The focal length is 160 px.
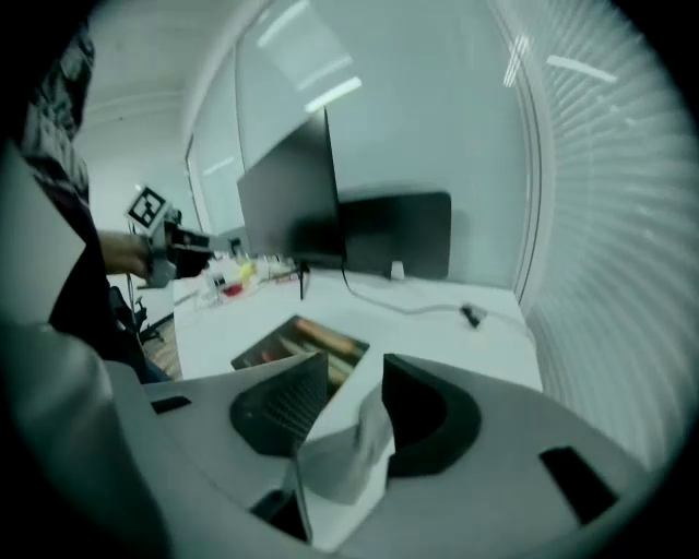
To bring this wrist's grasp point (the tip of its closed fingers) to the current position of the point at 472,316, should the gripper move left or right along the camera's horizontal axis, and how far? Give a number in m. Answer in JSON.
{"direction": "right", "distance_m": 0.256}

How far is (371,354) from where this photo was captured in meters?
0.29

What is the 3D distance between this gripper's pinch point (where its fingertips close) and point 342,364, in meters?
0.20

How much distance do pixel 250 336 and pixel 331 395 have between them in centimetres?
27.7

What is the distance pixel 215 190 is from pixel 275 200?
143.4 centimetres

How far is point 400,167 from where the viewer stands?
41.1 cm

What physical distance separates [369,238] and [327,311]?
0.26 metres

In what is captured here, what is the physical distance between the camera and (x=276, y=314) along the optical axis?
0.46 metres

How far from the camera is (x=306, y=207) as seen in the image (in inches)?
16.54

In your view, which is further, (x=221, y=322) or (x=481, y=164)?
(x=221, y=322)

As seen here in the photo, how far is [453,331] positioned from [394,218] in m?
0.32

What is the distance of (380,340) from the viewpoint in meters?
0.32

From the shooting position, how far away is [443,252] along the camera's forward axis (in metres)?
0.41

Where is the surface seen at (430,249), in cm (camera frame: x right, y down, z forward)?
(21.9, -7.2, 42.4)

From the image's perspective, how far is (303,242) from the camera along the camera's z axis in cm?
48.6

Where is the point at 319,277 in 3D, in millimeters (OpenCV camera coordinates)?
(-126, 8, 646)

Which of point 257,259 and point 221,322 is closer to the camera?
point 221,322

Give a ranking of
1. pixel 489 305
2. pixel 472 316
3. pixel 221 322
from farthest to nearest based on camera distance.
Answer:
pixel 221 322 > pixel 489 305 > pixel 472 316

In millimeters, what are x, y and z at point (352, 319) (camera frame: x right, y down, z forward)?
(3, 106, 391)

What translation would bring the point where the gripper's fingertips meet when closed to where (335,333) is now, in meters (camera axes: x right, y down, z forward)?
(-0.027, 0.074, 0.243)

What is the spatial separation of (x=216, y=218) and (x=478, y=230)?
2173 mm

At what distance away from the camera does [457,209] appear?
14.89 inches

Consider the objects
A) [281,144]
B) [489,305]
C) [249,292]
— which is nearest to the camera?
[489,305]

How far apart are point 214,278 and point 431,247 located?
2.886 ft

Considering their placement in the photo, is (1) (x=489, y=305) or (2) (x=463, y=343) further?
(1) (x=489, y=305)

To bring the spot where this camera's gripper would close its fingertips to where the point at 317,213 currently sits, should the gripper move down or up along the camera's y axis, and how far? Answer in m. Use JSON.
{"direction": "up", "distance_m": 0.214}

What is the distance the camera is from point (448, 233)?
0.38 metres
